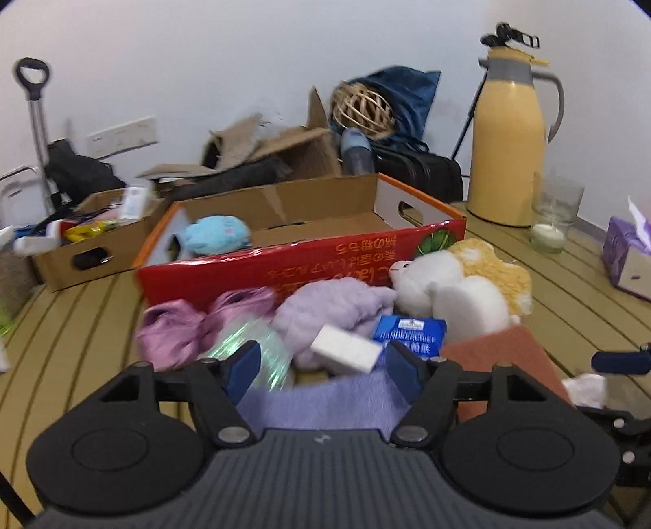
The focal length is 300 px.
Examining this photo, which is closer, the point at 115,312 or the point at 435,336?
the point at 435,336

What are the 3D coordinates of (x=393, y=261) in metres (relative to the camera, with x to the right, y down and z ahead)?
(0.068, -0.010, 0.292)

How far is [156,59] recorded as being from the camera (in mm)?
679

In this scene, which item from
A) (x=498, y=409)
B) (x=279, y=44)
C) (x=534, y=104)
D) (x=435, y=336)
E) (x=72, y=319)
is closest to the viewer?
(x=498, y=409)

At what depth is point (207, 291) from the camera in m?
0.246

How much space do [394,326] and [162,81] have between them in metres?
0.994

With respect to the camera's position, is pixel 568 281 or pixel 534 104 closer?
pixel 568 281

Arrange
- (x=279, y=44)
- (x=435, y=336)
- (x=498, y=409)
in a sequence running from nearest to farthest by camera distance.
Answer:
(x=498, y=409)
(x=435, y=336)
(x=279, y=44)

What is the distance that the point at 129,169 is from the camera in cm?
81.8

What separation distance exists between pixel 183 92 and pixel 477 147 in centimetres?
85.9

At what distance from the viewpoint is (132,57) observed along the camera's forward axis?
641 millimetres

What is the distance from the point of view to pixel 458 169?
77.9 centimetres

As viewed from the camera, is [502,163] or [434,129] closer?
[502,163]

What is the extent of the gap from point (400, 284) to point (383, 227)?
22.3cm

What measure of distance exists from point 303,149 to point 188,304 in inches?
19.24

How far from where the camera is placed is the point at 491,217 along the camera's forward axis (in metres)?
0.465

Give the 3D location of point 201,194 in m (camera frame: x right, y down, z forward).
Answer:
(-0.210, -0.134, 0.482)

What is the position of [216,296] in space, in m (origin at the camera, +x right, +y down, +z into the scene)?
(-0.092, 0.021, 0.250)

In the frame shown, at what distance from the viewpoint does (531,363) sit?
155 mm

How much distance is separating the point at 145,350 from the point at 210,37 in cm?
98.0

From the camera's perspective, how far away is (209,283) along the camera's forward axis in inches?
9.60

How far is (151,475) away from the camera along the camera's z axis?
0.140ft

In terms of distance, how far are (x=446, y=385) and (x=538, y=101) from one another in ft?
1.775
